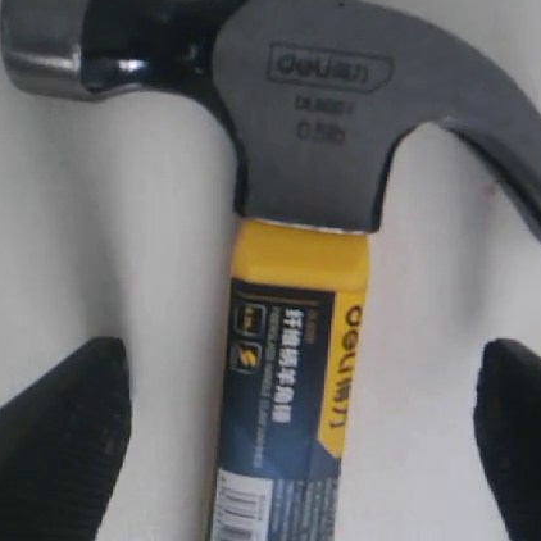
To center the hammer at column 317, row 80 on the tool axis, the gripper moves 0.1 centimetres right and 5.7 centimetres up.
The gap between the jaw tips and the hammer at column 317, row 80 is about 5.7 centimetres.
